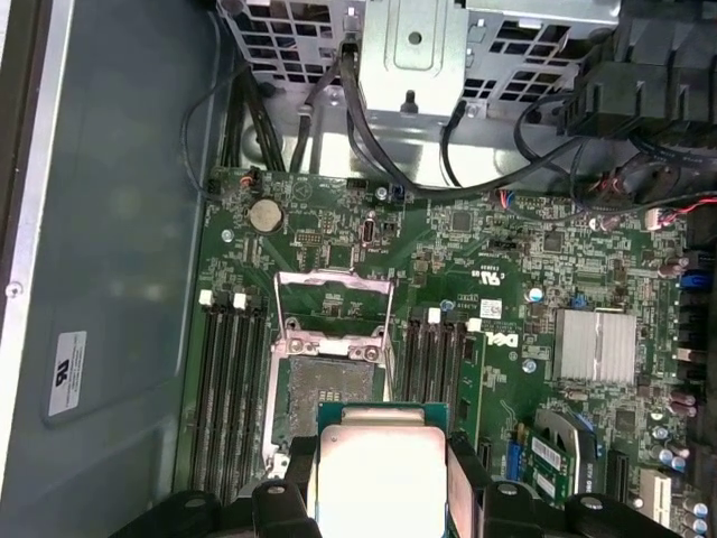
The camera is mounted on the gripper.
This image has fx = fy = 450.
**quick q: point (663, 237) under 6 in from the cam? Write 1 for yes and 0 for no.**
0

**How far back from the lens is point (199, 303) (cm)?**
26.0 cm

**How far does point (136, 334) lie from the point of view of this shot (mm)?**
215 mm

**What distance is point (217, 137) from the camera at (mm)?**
298 mm

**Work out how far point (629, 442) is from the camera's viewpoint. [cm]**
26.8 cm

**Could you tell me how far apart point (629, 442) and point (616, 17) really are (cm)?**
23.5 cm

